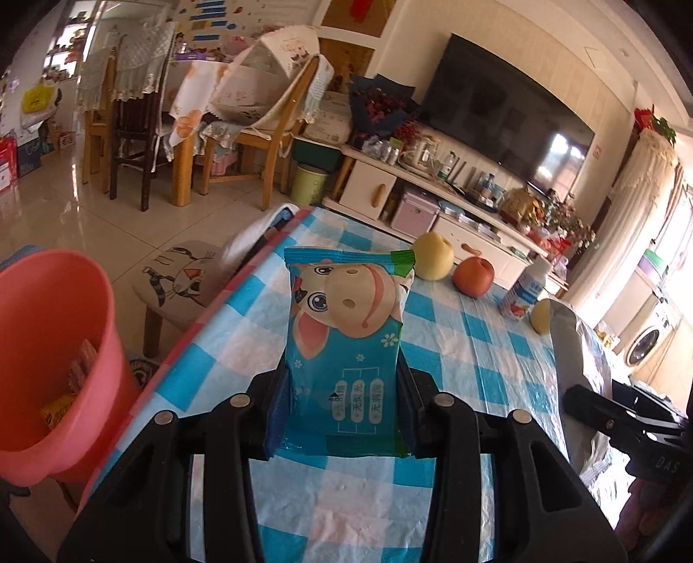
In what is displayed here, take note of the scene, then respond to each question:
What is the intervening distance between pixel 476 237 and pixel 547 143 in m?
0.896

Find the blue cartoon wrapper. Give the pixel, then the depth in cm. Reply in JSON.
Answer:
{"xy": [347, 338], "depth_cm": 10.5}

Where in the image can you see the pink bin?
(52, 338)

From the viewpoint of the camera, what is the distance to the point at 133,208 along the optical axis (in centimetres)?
104.2

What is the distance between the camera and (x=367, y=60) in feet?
4.021

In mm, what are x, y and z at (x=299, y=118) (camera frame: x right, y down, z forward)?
(-224, -859, 1189)

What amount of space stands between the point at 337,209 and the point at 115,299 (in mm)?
1237

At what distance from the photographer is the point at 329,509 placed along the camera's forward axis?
5.33 inches

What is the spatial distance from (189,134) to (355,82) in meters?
0.949

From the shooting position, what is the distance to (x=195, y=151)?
3.664 ft

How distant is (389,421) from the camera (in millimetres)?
92

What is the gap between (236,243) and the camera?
326 mm

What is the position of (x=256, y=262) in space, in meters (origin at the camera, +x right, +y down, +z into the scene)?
(-0.106, -0.025, 0.316)

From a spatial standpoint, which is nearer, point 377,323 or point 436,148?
point 377,323

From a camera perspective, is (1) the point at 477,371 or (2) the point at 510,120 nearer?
(1) the point at 477,371

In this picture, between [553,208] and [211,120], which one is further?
[553,208]

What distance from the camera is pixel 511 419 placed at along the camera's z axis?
6.4cm

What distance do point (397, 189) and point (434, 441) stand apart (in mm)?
1527

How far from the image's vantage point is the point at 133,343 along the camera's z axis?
0.581 meters
